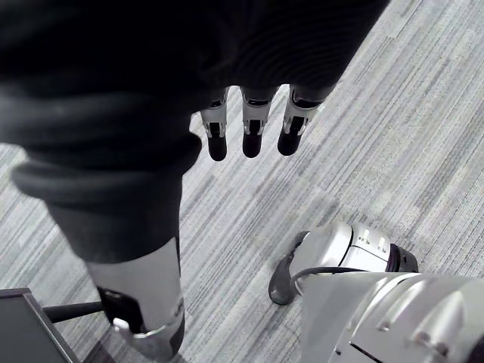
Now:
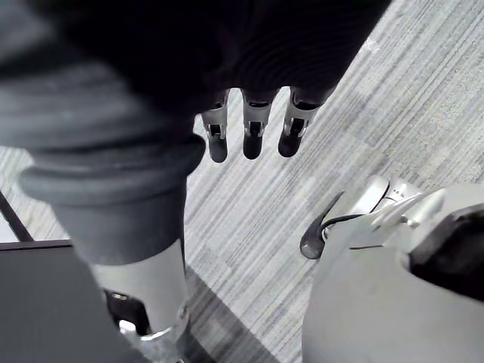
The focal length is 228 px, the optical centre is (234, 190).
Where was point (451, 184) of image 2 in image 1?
[395, 226]
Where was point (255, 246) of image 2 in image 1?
[219, 290]
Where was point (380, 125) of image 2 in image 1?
[330, 171]
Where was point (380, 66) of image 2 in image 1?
[326, 122]
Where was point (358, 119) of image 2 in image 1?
[312, 166]
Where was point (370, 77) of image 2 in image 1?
[320, 130]
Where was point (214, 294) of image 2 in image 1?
hidden
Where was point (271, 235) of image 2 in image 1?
[235, 278]
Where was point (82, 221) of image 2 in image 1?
on the gripper
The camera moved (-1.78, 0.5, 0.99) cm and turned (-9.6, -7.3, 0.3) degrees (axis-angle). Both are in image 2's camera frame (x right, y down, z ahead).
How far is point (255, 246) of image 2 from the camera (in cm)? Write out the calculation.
Match in image 1: (219, 290)
Lens distortion: small
With the camera's turn undone = (219, 290) rotated by (9.6, 7.3, -0.3) degrees = (249, 247)
Parallax in x = 249 − 255 = -6 px, too small to triangulate
Depth ≈ 61.5 cm
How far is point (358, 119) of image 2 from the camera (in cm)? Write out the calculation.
Match in image 1: (312, 166)
Lens distortion: small
With the camera's turn undone = (312, 166) rotated by (9.6, 7.3, -0.3) degrees = (349, 123)
Parallax in x = 349 − 358 = -9 px, too small to triangulate
Depth ≈ 53.0 cm
